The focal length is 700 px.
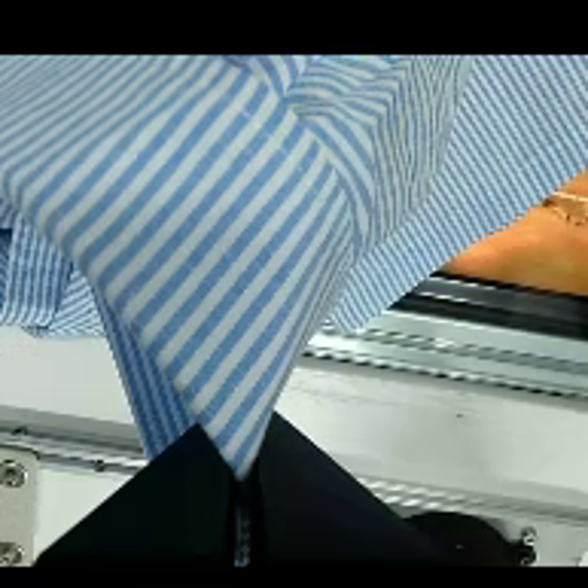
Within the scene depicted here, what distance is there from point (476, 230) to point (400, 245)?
4.1 centimetres

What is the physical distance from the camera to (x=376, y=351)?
0.432 metres

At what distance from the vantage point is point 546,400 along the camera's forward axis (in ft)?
1.462

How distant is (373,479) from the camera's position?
1.517 ft

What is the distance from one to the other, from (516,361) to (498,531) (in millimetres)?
121

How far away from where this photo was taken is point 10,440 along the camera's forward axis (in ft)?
1.463

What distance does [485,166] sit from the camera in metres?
0.377

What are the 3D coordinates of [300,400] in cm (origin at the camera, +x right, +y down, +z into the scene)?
(0.4, 6.8, 44.2)

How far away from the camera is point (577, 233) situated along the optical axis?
0.407 m

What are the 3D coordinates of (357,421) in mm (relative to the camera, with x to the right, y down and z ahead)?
(41, 82, 448)

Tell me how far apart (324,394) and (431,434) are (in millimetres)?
75

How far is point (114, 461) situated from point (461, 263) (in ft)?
0.833

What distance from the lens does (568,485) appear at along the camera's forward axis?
46.7 cm

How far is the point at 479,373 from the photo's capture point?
0.439 m

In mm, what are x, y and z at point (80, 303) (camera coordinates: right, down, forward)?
(-123, 5, 396)

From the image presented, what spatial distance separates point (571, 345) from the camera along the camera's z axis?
0.433 m

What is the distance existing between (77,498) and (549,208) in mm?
349
